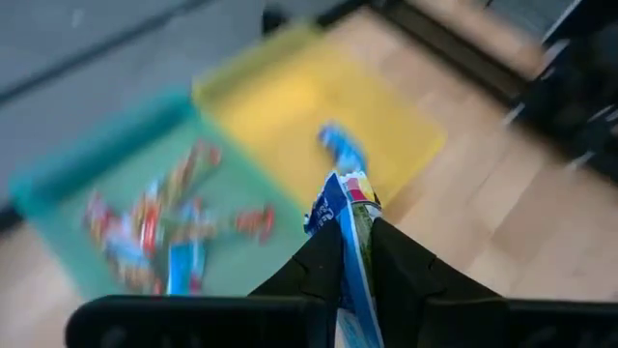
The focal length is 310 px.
10 centimetres: is the green tray @ (116, 193) farther than that from the camera?
yes
Guess how far the blue granola bar @ (349, 232) is from the lens. Answer in cm. Number only.
9.5
Work out how far point (464, 51) is from the camera's viewpoint. Answer in cm. Number only.
51.5
I need to know if point (355, 134) is closer than 71 centimetres to the camera.
yes
how far the green tray @ (116, 193) from point (91, 305)
Answer in cm. Number only.
36.9
